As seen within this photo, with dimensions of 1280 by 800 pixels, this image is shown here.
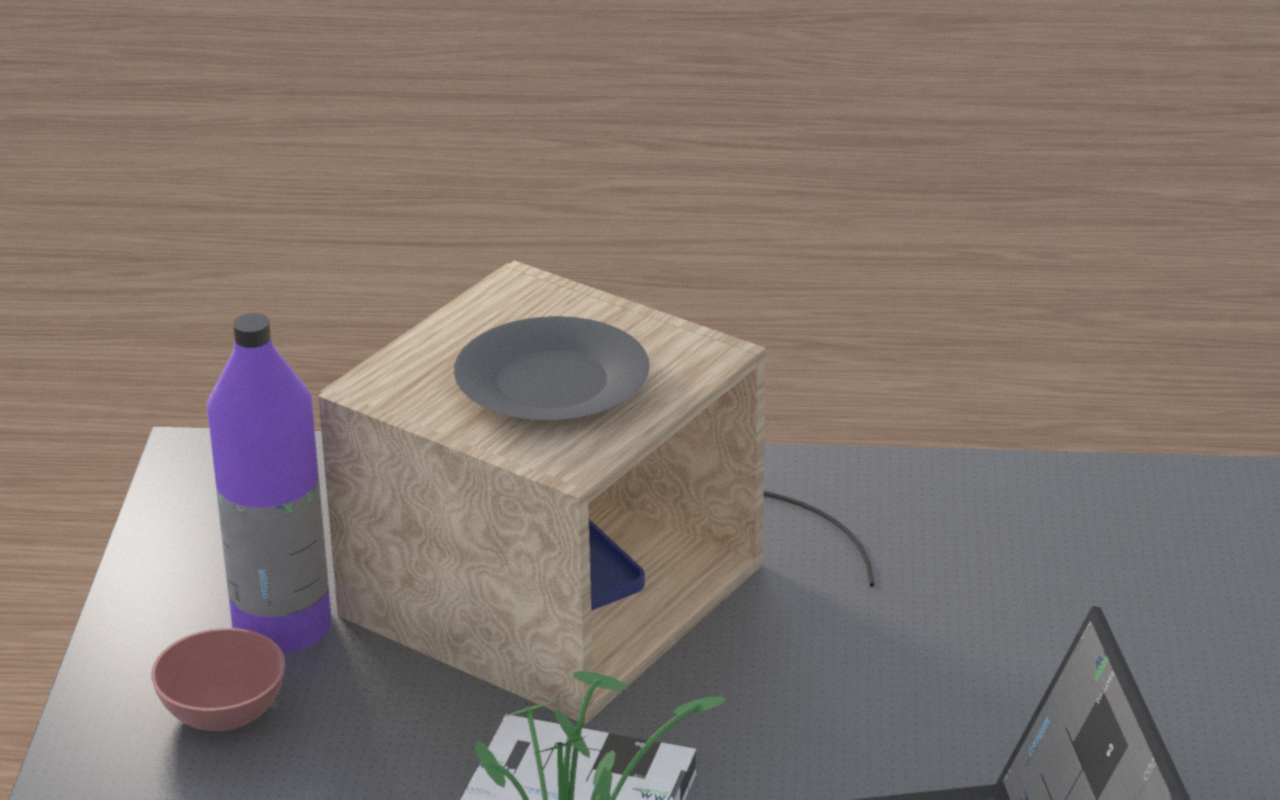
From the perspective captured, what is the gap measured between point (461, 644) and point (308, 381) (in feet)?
6.927

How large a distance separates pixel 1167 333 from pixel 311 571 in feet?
7.993

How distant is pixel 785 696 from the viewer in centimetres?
241.4

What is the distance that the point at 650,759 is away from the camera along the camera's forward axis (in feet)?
7.559

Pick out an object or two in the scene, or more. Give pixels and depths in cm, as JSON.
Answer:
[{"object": "bowl", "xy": [219, 677], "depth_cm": 243.1}]

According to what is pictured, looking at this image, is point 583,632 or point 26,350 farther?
point 26,350

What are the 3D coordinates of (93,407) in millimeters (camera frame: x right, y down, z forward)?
(-857, 12, 4442)

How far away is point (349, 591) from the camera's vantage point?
249.2 centimetres

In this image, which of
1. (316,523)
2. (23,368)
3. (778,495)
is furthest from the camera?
(23,368)

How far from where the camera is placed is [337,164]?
5.114 meters

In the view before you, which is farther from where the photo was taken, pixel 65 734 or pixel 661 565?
pixel 661 565

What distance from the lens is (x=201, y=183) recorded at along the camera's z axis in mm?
5060

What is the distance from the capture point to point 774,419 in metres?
4.387

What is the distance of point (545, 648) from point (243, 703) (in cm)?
25.4

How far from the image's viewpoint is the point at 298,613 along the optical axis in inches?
96.73

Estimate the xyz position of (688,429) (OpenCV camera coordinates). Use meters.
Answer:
(0.043, 0.026, 2.531)

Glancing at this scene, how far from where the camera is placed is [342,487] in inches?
95.68

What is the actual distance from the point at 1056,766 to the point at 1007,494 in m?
0.497
